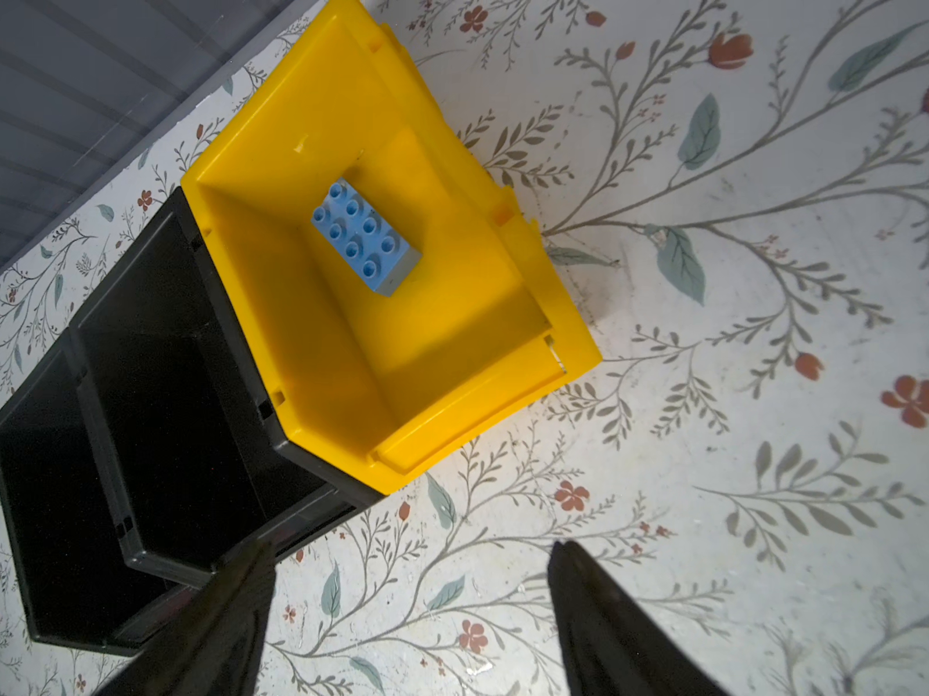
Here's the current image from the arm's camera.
the yellow bin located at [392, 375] distance (gripper tips) = 0.14 m
distance, fingertips to the blue lego = 0.17 m
